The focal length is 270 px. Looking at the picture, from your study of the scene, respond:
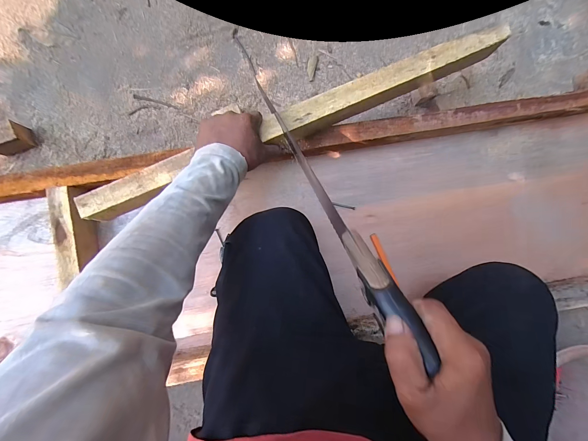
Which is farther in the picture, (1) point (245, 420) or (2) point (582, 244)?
(2) point (582, 244)

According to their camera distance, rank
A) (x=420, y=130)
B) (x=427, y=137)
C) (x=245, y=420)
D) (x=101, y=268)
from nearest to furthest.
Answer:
(x=101, y=268) → (x=245, y=420) → (x=420, y=130) → (x=427, y=137)

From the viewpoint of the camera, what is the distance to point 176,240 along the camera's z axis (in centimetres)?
26.7

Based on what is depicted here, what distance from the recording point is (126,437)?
155 mm

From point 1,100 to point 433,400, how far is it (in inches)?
34.70

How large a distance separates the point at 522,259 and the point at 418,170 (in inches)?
10.87

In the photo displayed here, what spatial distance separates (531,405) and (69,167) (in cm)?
78.1

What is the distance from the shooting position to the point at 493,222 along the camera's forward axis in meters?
0.543

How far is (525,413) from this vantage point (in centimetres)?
35.3

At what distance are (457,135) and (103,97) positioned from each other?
2.438ft

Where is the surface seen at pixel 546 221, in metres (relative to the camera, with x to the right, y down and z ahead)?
(0.522, 0.001, 0.559)

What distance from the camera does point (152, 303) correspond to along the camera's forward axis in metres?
0.222

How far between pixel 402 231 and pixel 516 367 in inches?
10.67

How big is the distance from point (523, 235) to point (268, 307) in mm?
549

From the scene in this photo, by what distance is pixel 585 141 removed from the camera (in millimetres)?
572

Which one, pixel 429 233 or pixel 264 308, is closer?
pixel 264 308

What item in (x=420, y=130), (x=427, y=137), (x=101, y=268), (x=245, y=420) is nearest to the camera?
(x=101, y=268)

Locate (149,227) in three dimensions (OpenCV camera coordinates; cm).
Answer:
(-14.0, 0.7, 26.3)

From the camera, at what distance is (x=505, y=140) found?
0.567m

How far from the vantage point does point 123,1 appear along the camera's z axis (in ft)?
1.911

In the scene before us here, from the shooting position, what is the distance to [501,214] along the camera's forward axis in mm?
548

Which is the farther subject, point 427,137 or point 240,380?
point 427,137

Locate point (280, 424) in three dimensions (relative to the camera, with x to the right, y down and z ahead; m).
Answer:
(-0.016, 0.237, 0.316)
